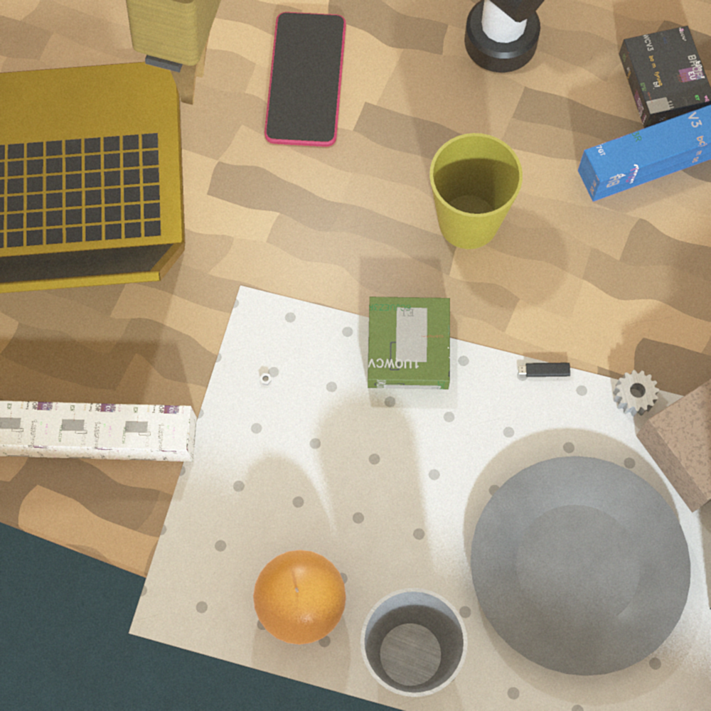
I need the width of the plate at x=580, y=565. Use inches.
7.5 inches.
